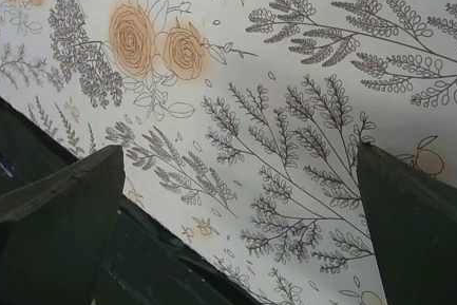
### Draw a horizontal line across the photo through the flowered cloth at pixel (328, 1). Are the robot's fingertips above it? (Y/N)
N

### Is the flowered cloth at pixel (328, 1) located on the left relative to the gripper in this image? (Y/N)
N

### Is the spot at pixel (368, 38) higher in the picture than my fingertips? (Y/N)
Y

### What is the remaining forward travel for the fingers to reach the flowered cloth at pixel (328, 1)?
4.2 centimeters

